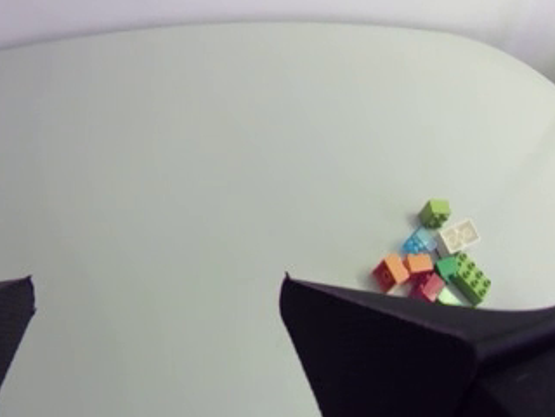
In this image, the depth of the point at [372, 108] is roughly 59.8 centimetres.
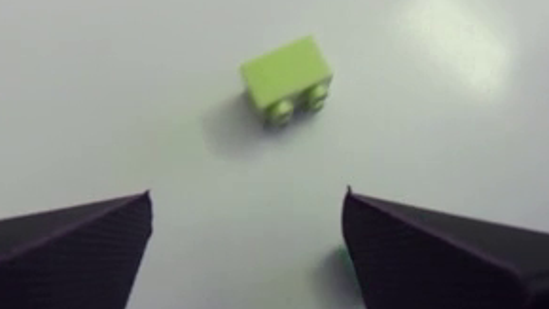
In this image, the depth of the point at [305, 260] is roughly 17.9 centimetres.
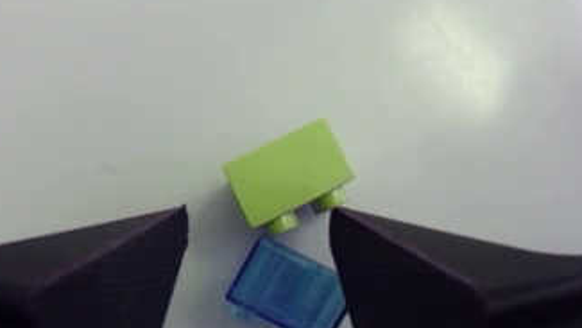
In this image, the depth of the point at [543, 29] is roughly 15.2 centimetres.
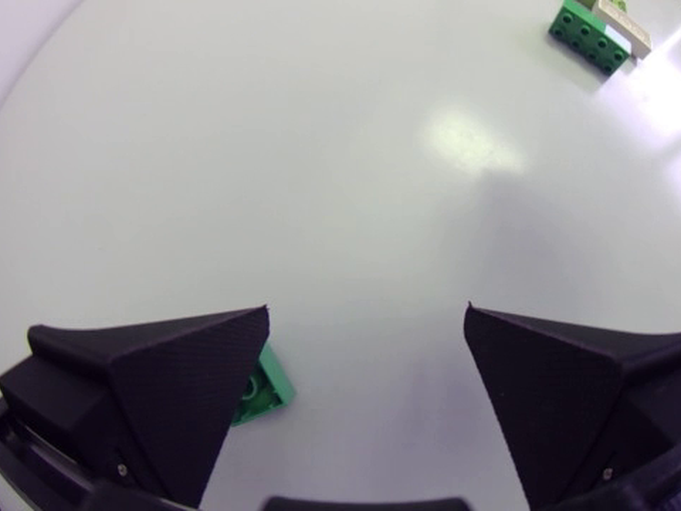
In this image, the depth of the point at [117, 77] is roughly 19.2 centimetres.
